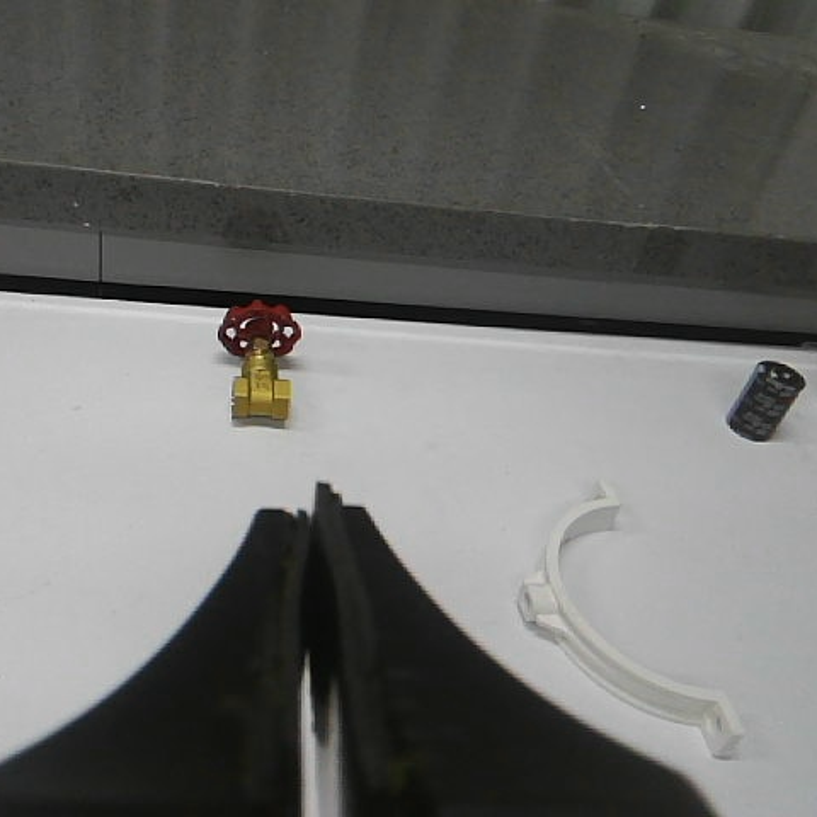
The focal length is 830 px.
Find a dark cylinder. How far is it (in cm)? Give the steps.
Location: (773, 387)
Opposite edges: (741, 434), (787, 366)
Size in pixels = √((787 − 741)² + (434 − 366)²) = 82 px
True size ≈ 5.1 cm
Depth = focal length × true size / size in pixels = 830 × 5.1 / 82 = 51.6 cm
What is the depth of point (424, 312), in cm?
61.2
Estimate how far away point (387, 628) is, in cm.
8.4
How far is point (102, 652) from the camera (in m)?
0.36
